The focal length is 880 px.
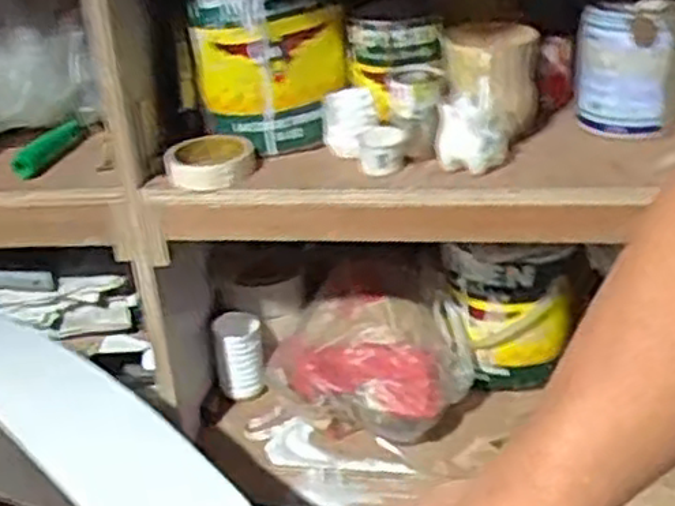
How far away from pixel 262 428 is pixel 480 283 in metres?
0.321

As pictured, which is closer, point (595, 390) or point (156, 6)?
point (595, 390)

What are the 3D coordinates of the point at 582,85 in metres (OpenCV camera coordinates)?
(0.250, -0.171, 0.915)

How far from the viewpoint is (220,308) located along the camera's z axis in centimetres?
112.0

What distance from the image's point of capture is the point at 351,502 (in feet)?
3.426

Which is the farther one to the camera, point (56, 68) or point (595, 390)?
point (56, 68)

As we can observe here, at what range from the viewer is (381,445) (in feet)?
3.447

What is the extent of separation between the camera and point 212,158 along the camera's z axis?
916 millimetres

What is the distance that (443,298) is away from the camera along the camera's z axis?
1.083 meters

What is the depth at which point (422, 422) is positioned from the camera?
1.018 metres

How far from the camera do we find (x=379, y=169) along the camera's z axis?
2.839 ft

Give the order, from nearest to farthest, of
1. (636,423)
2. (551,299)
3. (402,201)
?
(636,423) → (402,201) → (551,299)

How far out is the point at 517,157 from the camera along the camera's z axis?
88.8cm

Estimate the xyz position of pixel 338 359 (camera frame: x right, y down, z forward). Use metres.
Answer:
(0.001, 0.126, 1.042)

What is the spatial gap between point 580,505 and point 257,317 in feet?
2.577

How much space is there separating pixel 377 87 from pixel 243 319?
1.154 ft

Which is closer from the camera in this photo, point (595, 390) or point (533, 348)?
point (595, 390)

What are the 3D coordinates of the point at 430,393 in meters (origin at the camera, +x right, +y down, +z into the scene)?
(0.107, 0.162, 1.022)

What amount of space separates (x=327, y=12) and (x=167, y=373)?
0.481 m

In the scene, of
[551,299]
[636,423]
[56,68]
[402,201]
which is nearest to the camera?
[636,423]

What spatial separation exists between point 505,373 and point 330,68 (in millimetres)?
459

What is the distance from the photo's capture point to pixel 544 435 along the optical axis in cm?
39.4

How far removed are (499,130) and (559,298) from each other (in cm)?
25.6
